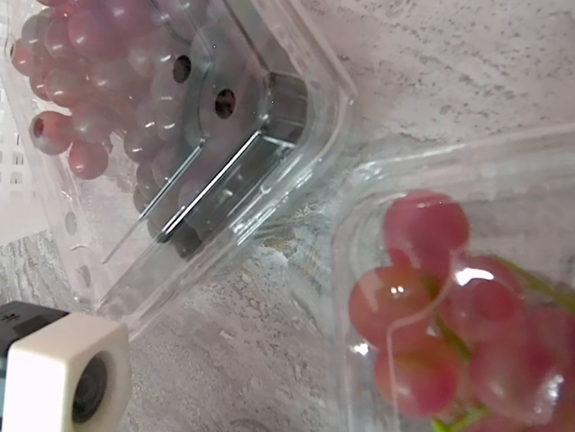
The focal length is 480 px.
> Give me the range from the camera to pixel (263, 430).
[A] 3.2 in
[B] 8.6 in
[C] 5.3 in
B
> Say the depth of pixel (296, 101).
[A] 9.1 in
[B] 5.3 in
B
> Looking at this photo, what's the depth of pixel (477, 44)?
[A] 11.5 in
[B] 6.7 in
B
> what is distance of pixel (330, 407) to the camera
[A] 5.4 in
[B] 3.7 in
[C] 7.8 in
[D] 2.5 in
C
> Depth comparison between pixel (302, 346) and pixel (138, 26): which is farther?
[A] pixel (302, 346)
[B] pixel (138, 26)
A
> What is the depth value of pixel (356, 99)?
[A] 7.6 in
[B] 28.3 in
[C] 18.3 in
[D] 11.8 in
A
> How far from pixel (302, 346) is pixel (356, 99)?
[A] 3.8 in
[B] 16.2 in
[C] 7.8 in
A
